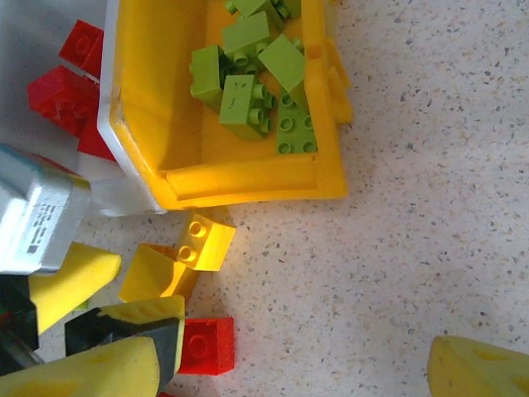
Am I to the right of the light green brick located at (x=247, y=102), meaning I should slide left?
Yes
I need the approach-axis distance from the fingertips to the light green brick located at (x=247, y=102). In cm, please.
About 17.4 centimetres
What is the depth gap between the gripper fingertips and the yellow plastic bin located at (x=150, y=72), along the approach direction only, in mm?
About 178 millimetres
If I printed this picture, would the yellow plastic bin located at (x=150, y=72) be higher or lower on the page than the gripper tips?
Higher
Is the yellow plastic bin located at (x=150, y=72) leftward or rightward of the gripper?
Left
